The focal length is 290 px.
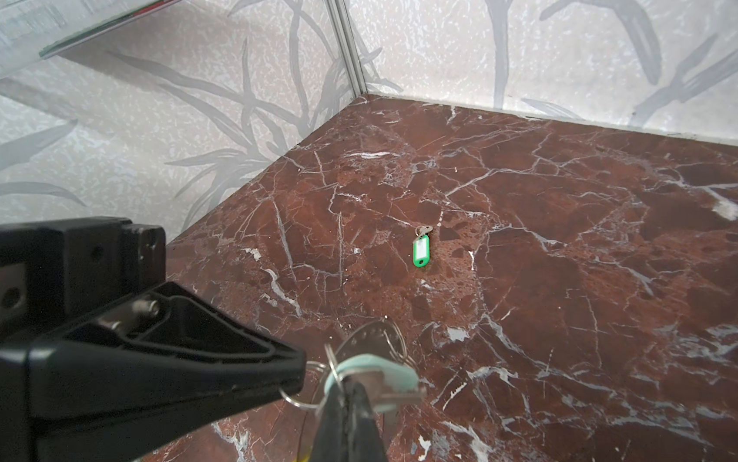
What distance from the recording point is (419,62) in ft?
2.146

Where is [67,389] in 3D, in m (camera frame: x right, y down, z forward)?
(-0.087, 0.043, 0.077)

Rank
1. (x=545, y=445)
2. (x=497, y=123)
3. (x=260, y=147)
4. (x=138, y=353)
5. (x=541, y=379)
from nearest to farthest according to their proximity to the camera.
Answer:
(x=138, y=353) < (x=545, y=445) < (x=541, y=379) < (x=497, y=123) < (x=260, y=147)

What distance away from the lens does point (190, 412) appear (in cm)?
9.4

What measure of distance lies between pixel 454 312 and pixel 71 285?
1.035 feet

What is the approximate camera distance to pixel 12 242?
0.080 metres

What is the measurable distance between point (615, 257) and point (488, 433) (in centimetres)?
21.6

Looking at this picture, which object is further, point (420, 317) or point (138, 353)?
point (420, 317)

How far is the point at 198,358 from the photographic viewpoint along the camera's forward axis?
98mm

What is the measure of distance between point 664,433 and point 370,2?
762mm

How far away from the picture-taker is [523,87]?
53.7 cm

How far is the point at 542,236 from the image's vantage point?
0.365m

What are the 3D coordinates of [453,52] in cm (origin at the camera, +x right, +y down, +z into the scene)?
(16.2, -32.4, 58.7)

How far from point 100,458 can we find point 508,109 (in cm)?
66.4

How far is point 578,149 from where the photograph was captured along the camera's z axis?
17.25 inches

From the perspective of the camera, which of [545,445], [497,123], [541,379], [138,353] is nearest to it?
[138,353]

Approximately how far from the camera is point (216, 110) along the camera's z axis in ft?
2.044

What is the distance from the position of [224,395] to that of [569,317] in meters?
0.316

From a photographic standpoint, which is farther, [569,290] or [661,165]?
[661,165]

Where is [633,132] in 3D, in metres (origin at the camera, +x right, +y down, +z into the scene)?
(0.355, -0.125, 0.430)

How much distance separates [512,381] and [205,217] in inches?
24.05

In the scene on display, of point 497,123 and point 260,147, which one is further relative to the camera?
point 260,147

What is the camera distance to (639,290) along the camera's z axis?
0.302 m
